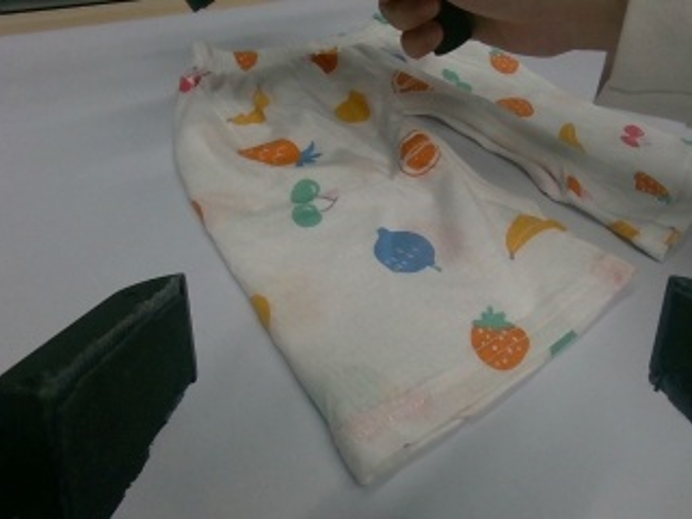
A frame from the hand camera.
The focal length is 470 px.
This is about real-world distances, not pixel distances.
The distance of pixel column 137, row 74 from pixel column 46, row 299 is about 18 cm.
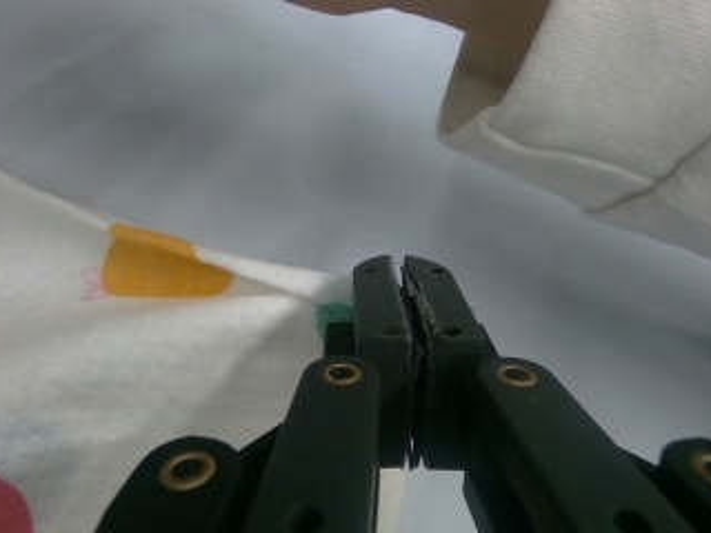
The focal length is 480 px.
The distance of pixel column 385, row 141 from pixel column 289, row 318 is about 10 cm.
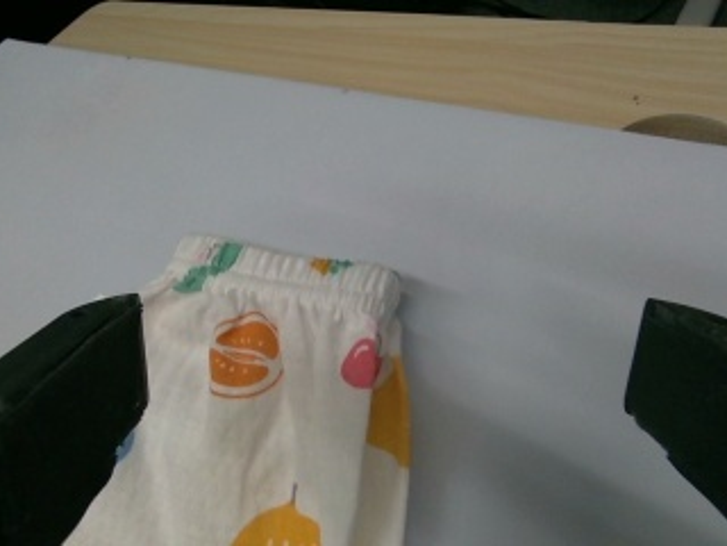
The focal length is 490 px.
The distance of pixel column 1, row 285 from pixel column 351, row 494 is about 22 cm.
